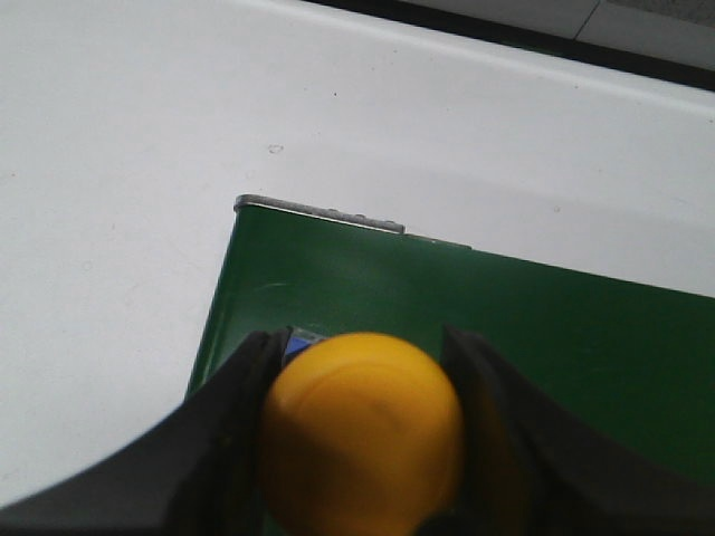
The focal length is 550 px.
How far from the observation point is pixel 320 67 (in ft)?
1.200

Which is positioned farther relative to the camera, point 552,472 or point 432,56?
point 432,56

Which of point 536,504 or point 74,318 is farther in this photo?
point 74,318

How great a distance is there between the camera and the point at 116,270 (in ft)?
1.006

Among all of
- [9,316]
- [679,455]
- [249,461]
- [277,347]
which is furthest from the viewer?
[9,316]

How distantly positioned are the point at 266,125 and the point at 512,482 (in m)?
0.298

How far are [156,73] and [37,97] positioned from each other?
0.072m

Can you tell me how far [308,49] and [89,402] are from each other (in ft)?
0.825

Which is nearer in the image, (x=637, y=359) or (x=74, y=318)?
(x=637, y=359)

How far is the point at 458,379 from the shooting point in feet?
0.374

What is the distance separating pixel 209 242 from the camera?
1.040 feet

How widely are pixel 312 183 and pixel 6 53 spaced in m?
0.211

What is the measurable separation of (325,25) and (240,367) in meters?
0.325

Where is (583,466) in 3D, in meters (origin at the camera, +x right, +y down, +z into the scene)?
(0.029, 0.029, 0.071)

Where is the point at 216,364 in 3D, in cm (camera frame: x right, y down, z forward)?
(-5.9, 5.1, 22.9)

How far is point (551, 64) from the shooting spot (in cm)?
38.3

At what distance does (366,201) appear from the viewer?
33.4 cm

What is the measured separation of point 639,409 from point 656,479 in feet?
0.639

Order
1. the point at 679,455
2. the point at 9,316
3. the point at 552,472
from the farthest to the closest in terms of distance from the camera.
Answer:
the point at 9,316, the point at 679,455, the point at 552,472

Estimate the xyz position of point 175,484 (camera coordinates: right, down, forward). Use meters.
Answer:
(-0.022, 0.029, 0.066)

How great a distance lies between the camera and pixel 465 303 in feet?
0.810

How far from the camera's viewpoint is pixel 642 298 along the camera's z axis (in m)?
0.255

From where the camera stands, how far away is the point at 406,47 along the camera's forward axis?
0.378 metres
